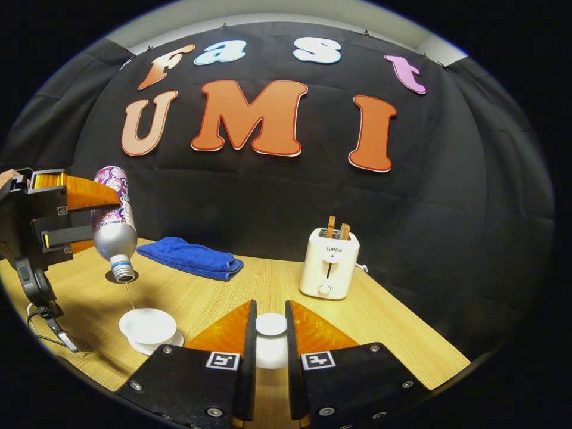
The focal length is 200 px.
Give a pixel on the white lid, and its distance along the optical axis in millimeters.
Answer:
(271, 325), 111 millimeters

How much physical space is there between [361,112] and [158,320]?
764mm

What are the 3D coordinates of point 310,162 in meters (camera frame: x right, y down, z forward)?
(0.079, -0.184, 0.574)

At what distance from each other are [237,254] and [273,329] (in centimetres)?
59.1

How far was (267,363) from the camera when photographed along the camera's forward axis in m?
0.078

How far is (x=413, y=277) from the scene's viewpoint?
0.596 meters

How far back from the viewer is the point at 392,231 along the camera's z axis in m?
0.592

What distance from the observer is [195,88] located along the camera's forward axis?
51.5 cm

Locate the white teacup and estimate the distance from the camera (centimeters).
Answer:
[148,327], 15.4 centimeters

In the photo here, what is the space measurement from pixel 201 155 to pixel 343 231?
52.5 centimetres

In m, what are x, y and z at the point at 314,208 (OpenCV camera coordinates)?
(0.094, -0.021, 0.612)

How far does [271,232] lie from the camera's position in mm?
642

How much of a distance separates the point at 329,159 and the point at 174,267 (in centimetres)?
60.6

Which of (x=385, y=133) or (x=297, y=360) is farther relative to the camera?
(x=385, y=133)

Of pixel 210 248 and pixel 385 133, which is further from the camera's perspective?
pixel 210 248

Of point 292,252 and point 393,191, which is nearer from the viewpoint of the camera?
point 393,191

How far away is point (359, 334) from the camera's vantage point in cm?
27.0

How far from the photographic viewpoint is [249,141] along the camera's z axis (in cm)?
56.9

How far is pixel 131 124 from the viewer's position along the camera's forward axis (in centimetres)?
53.2
